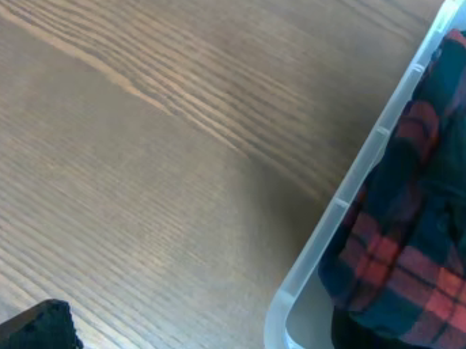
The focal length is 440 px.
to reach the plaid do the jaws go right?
yes
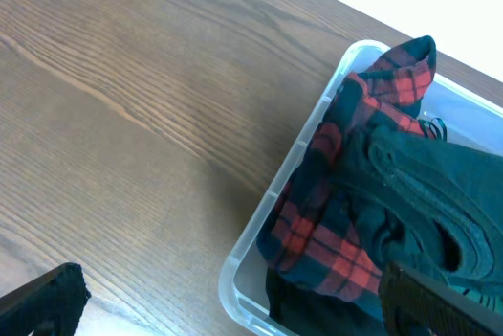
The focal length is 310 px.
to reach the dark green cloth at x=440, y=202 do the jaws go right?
yes
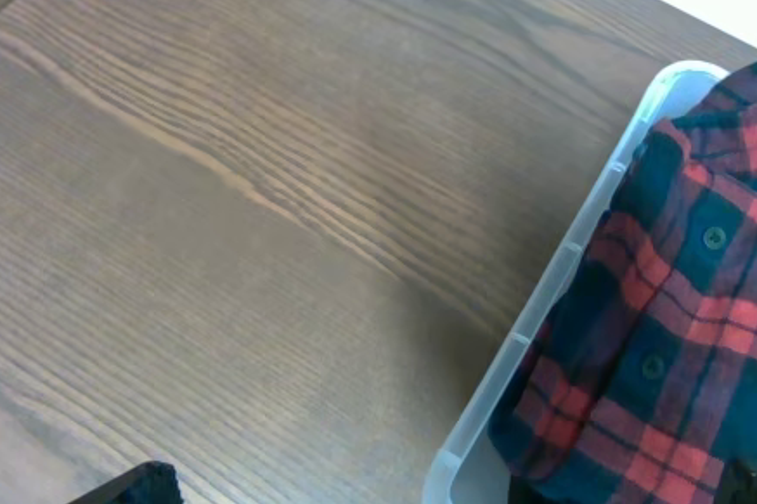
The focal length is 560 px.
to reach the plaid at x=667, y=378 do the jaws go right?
yes
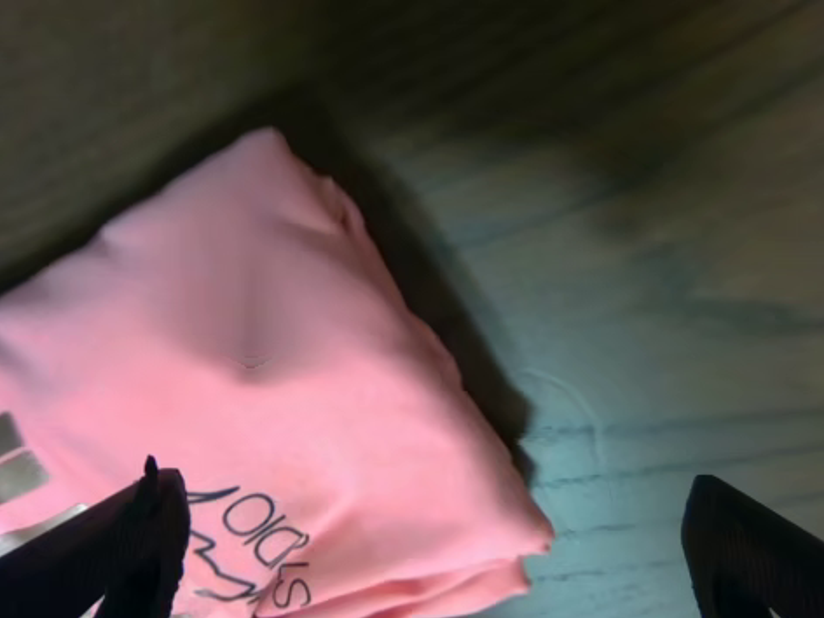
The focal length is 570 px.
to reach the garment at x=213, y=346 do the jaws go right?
no
